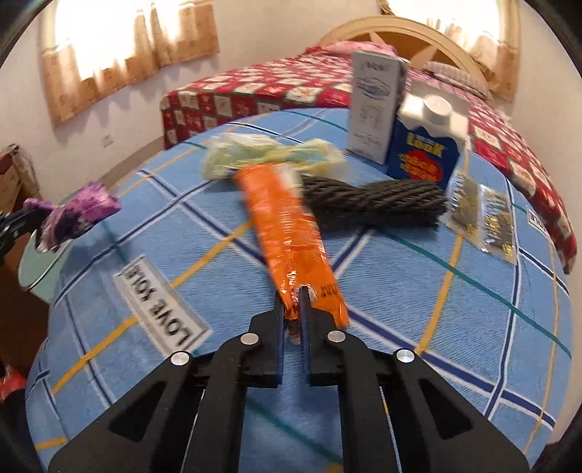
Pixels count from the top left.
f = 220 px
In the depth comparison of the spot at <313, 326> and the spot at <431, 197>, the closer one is the spot at <313, 326>.
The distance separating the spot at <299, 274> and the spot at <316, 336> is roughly 1.9 in.
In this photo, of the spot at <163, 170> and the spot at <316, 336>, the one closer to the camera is the spot at <316, 336>.
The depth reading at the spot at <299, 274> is 5.0 in.
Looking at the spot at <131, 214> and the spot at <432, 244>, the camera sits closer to the spot at <432, 244>.
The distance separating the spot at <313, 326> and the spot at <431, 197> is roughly 5.7 in.
